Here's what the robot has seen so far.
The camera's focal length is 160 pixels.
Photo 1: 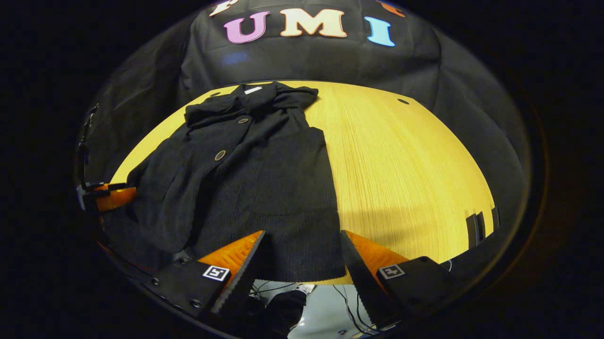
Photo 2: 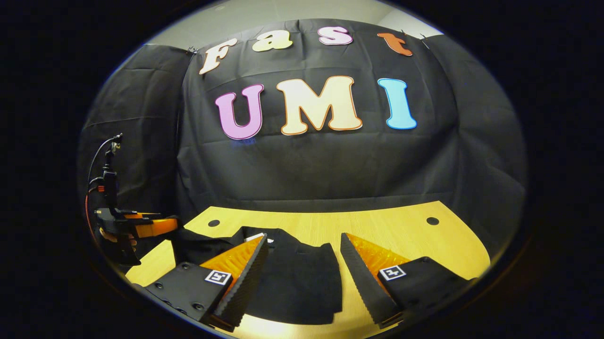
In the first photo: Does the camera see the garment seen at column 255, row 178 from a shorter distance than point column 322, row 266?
No.
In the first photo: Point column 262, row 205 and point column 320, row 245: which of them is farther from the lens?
Point column 262, row 205.
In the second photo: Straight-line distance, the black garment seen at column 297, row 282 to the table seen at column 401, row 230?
353 mm.
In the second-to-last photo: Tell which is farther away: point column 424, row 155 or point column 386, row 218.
Point column 424, row 155.
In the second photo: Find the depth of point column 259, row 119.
645 mm.
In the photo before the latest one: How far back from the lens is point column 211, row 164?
200 mm.
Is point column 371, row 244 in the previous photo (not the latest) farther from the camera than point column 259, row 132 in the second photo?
No.
